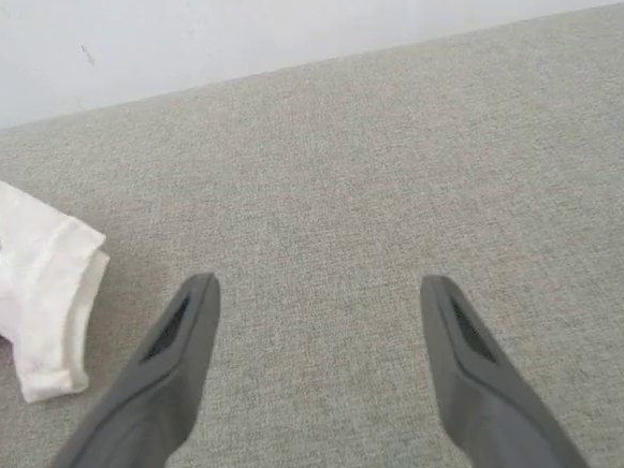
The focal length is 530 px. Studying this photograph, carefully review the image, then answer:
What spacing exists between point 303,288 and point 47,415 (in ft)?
0.353

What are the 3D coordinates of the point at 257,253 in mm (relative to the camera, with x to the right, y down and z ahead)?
(-26, 9, 241)

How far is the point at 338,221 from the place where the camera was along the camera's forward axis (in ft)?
0.818

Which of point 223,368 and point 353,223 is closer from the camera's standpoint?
point 223,368

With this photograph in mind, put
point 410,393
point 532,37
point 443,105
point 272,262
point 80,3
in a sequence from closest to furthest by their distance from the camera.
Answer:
1. point 410,393
2. point 272,262
3. point 443,105
4. point 532,37
5. point 80,3

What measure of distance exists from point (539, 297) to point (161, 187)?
201 mm

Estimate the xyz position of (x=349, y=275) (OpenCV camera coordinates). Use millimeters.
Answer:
(15, 18, 224)

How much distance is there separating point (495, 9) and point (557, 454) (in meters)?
0.558

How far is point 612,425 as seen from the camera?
0.166 meters

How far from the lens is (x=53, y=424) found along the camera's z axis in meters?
0.196

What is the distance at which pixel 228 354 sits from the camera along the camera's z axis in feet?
0.674

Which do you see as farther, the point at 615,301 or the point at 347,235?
the point at 347,235

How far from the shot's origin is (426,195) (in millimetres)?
254

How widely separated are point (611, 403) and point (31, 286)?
20.6 centimetres

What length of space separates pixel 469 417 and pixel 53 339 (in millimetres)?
160

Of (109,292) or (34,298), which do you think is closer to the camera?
(34,298)

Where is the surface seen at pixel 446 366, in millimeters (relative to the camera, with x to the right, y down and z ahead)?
(22, 23, 90)

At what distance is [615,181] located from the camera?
0.244 meters

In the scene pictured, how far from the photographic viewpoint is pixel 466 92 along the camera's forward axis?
32.5 cm

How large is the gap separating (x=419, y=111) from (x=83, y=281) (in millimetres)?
210

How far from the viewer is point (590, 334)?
18.8 centimetres

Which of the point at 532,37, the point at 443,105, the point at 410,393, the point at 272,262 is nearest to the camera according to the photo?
the point at 410,393

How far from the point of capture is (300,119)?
1.083 ft
